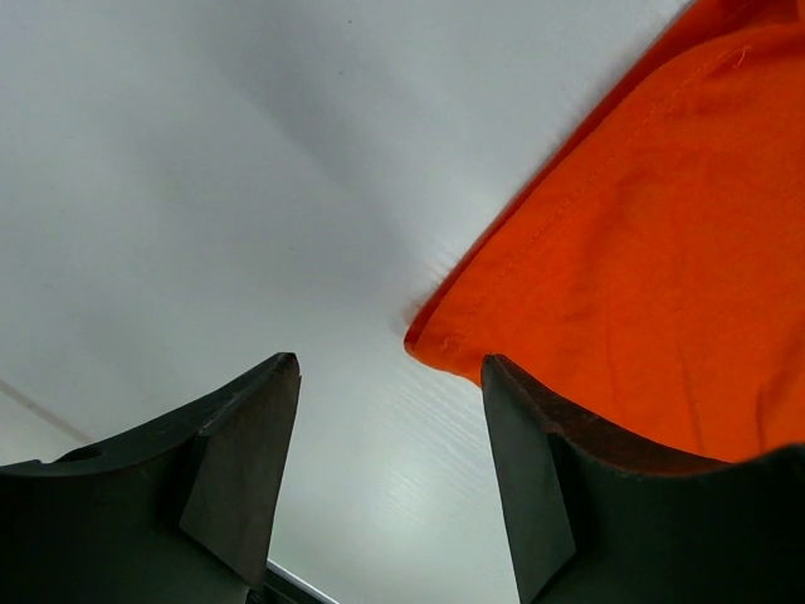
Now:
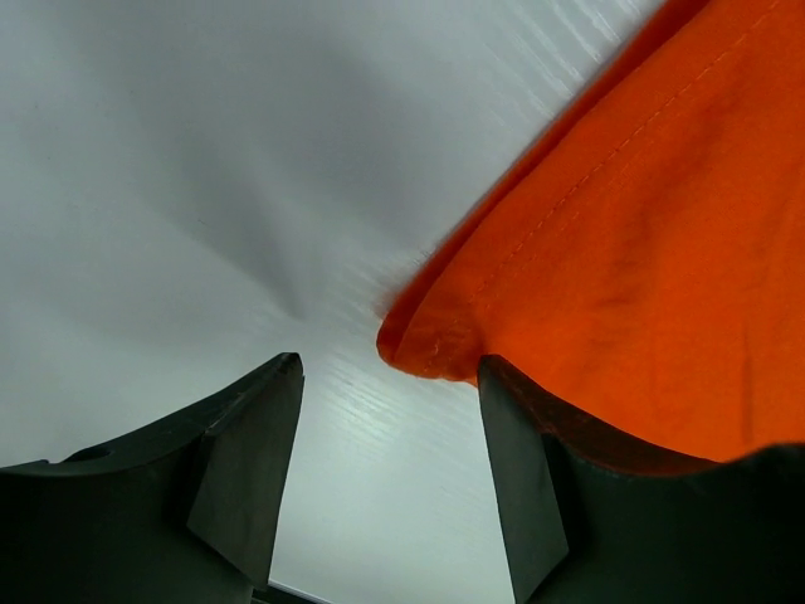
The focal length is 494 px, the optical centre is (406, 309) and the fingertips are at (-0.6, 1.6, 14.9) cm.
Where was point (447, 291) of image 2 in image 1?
[453, 301]
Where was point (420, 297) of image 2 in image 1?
[435, 306]
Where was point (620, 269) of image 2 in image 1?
[577, 292]
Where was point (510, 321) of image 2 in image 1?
[500, 328]
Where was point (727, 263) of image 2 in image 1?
[654, 290]
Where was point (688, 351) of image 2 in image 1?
[637, 361]
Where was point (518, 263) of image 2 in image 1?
[504, 284]
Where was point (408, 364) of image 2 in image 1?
[424, 354]
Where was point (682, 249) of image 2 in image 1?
[619, 278]
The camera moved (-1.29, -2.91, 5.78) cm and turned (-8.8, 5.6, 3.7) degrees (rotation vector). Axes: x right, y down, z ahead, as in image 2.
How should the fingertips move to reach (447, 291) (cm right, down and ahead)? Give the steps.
Match in image 1: (453, 301)
Lens distortion: small
With the camera's turn undone = (453, 301) rotated by (8.8, -5.6, -3.7) degrees = (402, 223)
Disparity in y = 223 - 291 = -68 px
Pixels from centre = 223 - 309 = -86 px
Depth = (focal length × move down - pixels from centre × move ahead) / disparity = (494 × (-2.91) - (-86) × 5.78) / (-68) = (-1437.54 - (-497.08)) / (-68) = -940.46 / (-68) = 13.8 cm
Right of the camera = (x - centre x) × depth / focal length = (447 - 406) × 13.8 / 494 = 1.1 cm
Down from the camera = (y - centre y) × depth / focal length = (291 - 309) × 13.8 / 494 = -0.5 cm
From the fingertips = (right, down, depth) - fingertips = (1.1, -0.5, 13.8) - (-0.6, 1.6, 14.9) = (1.7, -2.1, -1.1) cm
Would closing now pinch that exact spot? no
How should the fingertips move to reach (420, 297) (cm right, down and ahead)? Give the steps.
Match in image 1: (435, 306)
Lens distortion: small
With the camera's turn undone = (435, 306) rotated by (8.8, -5.6, -3.7) degrees = (384, 229)
Disparity in y = 229 - 297 = -68 px
Pixels from centre = 229 - 309 = -80 px
Depth = (focal length × move down - pixels from centre × move ahead) / disparity = (494 × (-2.91) - (-80) × 5.78) / (-68) = (-1437.54 - (-462.4)) / (-68) = -975.14 / (-68) = 14.3 cm
Right of the camera = (x - centre x) × depth / focal length = (420 - 406) × 14.3 / 494 = 0.4 cm
Down from the camera = (y - centre y) × depth / focal length = (297 - 309) × 14.3 / 494 = -0.3 cm
From the fingertips = (right, down, depth) - fingertips = (0.4, -0.3, 14.3) - (-0.6, 1.6, 14.9) = (1.0, -1.9, -0.6) cm
Would closing now pinch that exact spot? maybe
